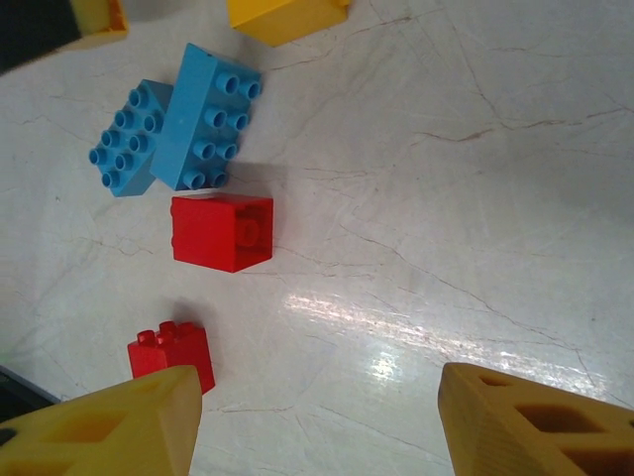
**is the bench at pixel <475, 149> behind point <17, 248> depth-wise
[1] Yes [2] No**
2

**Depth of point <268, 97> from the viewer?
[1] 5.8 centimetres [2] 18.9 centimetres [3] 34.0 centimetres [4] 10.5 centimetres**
2

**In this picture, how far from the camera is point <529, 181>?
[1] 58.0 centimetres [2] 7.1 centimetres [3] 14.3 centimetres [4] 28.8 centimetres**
3

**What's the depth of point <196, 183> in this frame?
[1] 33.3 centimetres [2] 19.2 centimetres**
2

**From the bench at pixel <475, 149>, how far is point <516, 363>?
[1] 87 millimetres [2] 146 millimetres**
1

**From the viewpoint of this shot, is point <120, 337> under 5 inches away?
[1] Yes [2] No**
2

